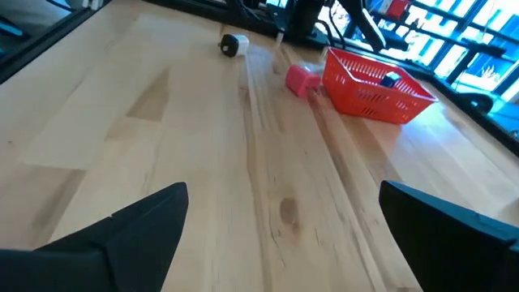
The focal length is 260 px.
The side of the gripper that the pink charger block is on is the right.
The pink charger block lies ahead of the gripper tips, along the gripper axis, by 281 millimeters.
